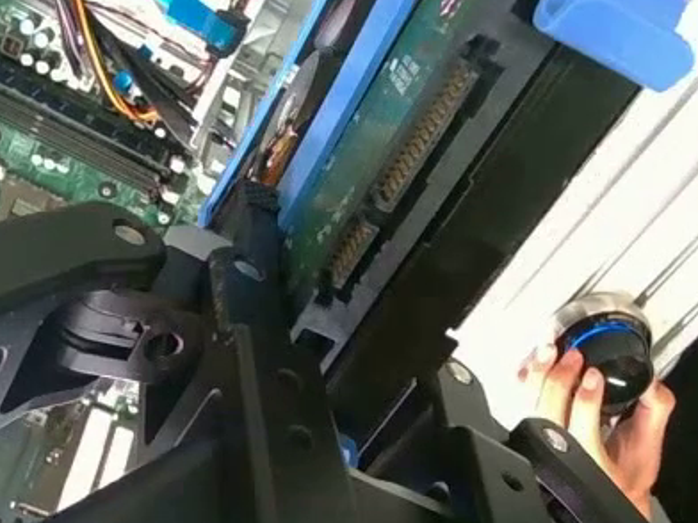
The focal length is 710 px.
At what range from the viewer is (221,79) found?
271 millimetres

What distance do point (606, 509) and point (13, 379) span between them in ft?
0.287

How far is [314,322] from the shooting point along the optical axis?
0.112 m

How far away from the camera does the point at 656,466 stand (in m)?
0.525

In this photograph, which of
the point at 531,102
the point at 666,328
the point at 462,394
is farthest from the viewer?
the point at 666,328

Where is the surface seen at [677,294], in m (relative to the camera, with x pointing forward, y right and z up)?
(0.517, 0.226, -0.024)

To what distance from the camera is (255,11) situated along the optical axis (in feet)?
0.855

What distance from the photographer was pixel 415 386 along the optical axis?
118 millimetres

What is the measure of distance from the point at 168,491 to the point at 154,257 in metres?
0.042

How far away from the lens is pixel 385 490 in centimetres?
9.1

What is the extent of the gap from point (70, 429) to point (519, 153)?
1.474ft

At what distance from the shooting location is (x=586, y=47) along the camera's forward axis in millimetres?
91

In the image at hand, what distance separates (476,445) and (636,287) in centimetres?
45.1

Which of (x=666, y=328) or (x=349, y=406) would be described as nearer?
(x=349, y=406)

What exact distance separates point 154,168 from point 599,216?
28.8 centimetres

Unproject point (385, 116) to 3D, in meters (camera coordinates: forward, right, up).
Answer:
(0.115, 0.005, 0.023)

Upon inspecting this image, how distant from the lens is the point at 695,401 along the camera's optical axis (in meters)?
0.577

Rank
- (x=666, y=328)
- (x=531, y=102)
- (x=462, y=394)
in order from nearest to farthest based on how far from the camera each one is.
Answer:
(x=531, y=102) → (x=462, y=394) → (x=666, y=328)

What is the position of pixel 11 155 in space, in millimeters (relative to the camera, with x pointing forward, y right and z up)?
(411, -205, 65)

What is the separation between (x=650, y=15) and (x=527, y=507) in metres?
0.062

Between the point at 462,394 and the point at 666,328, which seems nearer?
the point at 462,394

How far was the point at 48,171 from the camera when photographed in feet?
1.367
